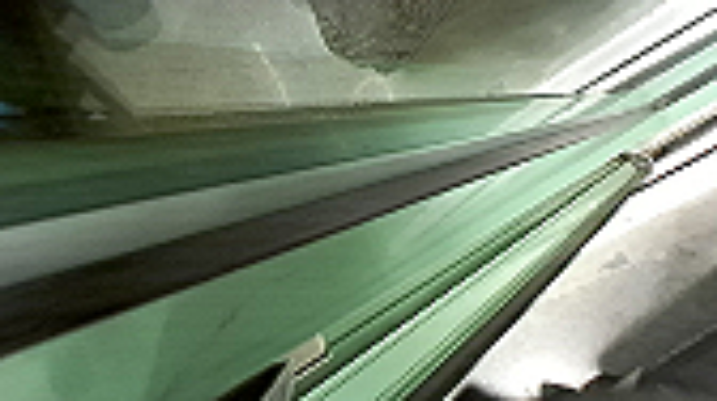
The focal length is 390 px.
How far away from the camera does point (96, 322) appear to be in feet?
0.33

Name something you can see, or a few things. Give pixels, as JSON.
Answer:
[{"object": "pale fitting", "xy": [305, 356]}]

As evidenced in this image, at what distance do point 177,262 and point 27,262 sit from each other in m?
0.04

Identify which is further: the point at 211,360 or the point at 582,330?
the point at 582,330

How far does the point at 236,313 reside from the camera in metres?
0.14

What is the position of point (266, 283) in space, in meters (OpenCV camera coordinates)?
(-0.033, 0.031, 0.143)

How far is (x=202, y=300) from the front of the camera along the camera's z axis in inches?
4.89

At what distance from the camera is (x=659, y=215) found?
31.88 inches

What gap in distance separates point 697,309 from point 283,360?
1.01 meters

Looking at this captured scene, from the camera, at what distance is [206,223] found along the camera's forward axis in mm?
147

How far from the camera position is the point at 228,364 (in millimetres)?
135

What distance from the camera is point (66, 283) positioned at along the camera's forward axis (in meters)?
0.11

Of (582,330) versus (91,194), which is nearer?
(91,194)

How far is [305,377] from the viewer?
16.4 centimetres

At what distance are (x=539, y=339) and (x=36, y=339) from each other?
1156mm

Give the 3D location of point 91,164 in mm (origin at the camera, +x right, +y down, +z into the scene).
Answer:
(-95, -13, 138)

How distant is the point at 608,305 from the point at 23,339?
1081 millimetres

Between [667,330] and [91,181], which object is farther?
[667,330]
